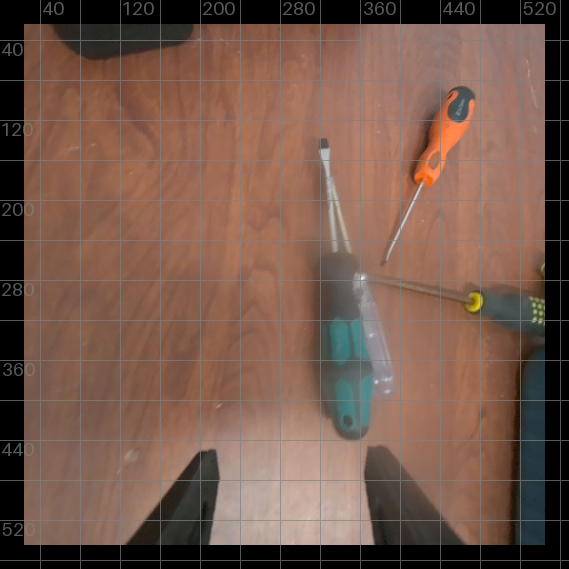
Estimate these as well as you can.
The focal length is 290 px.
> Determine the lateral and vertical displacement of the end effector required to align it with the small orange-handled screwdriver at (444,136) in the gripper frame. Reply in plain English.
Move 11.6 cm right and 8.5 cm up.
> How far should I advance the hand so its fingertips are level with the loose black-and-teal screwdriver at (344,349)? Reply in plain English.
7.0 cm in the pointing direction.
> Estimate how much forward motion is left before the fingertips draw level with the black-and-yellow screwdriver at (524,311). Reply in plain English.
Looks like 12.8 cm.
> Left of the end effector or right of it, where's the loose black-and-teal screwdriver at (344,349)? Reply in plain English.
Right, that's it.
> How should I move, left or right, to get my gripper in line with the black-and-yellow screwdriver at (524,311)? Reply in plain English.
I'd say right.
